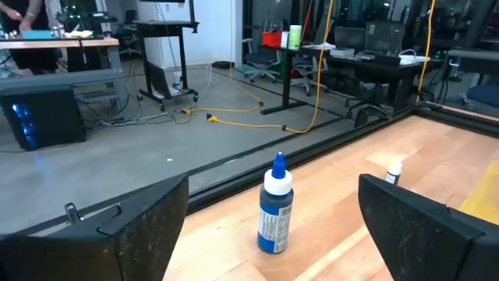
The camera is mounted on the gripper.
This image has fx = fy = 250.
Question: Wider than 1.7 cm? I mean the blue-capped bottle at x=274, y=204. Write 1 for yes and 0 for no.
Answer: 1

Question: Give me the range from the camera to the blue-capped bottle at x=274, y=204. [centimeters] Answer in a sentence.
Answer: The z-distance from the camera to the blue-capped bottle at x=274, y=204 is 24.7 cm.

